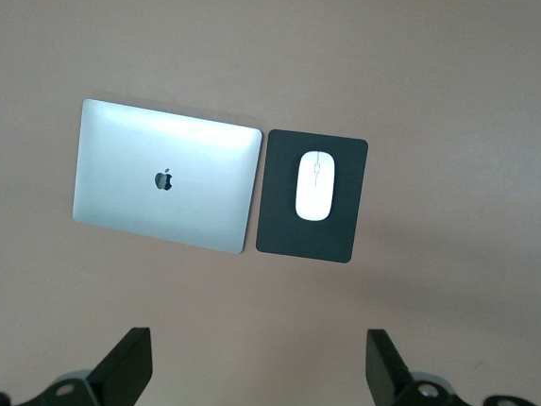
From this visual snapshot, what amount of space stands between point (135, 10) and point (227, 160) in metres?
0.282

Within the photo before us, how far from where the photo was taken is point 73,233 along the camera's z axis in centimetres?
65.6

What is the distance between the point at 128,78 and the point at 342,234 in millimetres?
440

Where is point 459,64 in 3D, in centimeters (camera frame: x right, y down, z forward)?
(29.8, -21.8, 56.7)

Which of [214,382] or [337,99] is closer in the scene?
[337,99]

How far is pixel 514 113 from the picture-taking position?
569mm

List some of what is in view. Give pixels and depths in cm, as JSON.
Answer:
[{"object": "closed silver laptop", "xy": [166, 177], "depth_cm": 62.2}]

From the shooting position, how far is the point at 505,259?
598mm

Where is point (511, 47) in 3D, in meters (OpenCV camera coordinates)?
(0.375, -0.242, 0.558)

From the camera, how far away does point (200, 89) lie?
0.607 meters

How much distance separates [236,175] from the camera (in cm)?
60.9

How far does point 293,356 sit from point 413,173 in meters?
0.382

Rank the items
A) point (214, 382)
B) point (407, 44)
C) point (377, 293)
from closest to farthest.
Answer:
point (407, 44) < point (377, 293) < point (214, 382)

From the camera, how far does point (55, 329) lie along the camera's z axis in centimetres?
68.3

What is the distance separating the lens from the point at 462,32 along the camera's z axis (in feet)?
1.842

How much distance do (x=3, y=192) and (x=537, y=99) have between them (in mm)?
912

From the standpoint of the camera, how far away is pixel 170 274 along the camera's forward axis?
0.650 m

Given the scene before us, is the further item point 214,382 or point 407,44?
point 214,382
